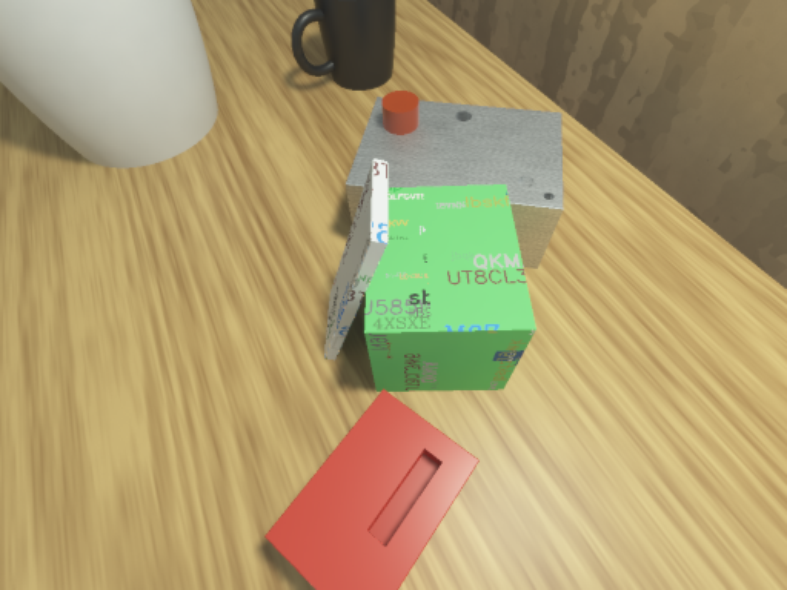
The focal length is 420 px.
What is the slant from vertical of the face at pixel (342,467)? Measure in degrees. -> approximately 90 degrees
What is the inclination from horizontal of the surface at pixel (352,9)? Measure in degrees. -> approximately 89 degrees
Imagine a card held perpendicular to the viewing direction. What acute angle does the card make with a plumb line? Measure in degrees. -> approximately 58 degrees
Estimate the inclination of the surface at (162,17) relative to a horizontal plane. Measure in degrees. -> approximately 87 degrees
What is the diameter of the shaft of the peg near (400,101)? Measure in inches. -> approximately 1 in
